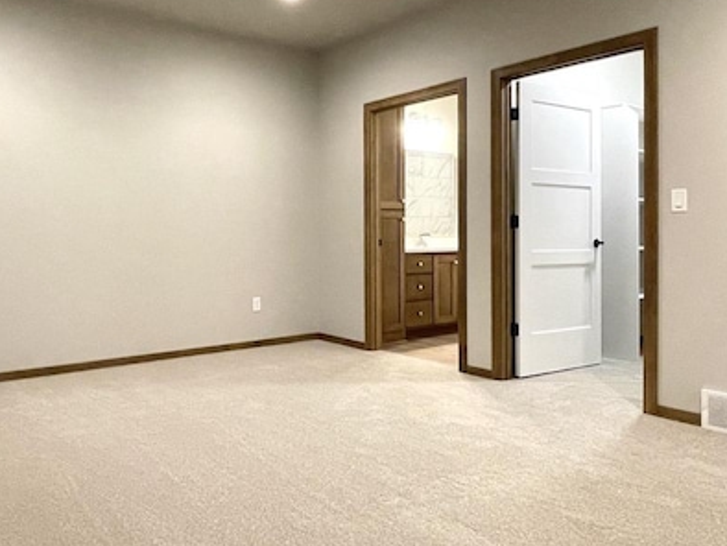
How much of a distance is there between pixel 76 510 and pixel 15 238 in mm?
2514

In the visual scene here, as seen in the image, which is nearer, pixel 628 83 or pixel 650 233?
pixel 650 233

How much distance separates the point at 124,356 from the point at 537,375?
2900mm

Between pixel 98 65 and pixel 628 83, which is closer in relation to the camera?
pixel 98 65

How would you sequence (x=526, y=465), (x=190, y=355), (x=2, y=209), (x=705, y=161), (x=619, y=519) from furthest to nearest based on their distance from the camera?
(x=190, y=355) → (x=2, y=209) → (x=705, y=161) → (x=526, y=465) → (x=619, y=519)

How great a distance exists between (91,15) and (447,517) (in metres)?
4.04

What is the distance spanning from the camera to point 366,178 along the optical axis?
5334 millimetres

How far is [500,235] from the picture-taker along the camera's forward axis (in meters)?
4.32

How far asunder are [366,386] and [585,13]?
2.55 metres

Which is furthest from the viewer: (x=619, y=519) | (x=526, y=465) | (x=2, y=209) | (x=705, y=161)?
(x=2, y=209)

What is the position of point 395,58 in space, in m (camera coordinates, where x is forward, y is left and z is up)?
(4.96, -0.24, 1.67)

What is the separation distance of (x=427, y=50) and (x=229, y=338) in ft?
8.92

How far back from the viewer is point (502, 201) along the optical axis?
14.2 feet

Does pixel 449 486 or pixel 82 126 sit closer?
pixel 449 486

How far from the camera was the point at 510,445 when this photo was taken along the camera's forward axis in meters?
3.02

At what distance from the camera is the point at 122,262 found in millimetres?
4570

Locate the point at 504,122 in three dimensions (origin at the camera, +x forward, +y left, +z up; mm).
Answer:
(4278, -902, 984)

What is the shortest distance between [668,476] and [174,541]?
1900mm

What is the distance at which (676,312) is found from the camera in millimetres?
3517

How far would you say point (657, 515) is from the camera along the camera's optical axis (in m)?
2.34

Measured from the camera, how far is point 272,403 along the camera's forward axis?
144 inches

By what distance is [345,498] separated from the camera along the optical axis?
2370mm

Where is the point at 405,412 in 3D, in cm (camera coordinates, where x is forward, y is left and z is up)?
(356, -21, -74)
